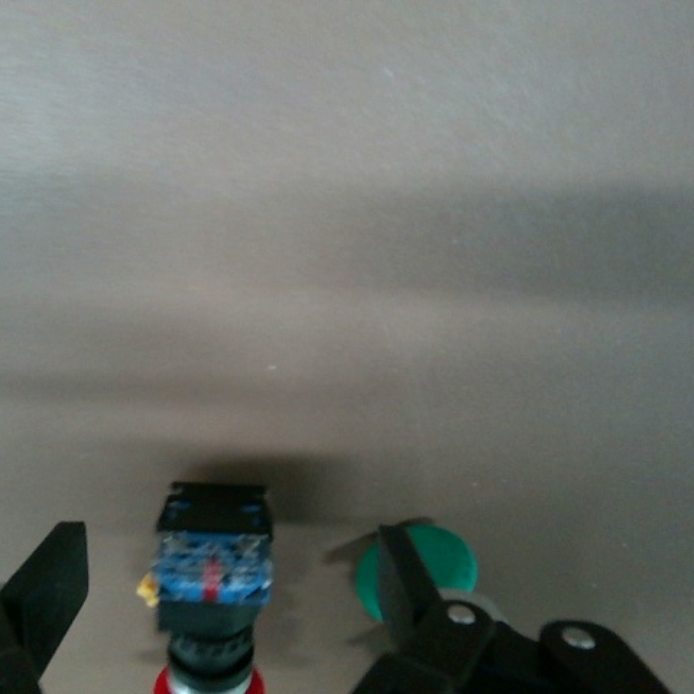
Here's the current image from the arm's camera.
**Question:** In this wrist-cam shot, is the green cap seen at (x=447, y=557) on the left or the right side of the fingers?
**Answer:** Confirmed: right.

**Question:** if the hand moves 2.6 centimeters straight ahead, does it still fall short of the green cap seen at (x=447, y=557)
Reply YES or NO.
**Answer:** NO

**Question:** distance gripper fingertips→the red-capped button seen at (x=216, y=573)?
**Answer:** The fingertips are 0.7 centimeters from the red-capped button seen at (x=216, y=573).

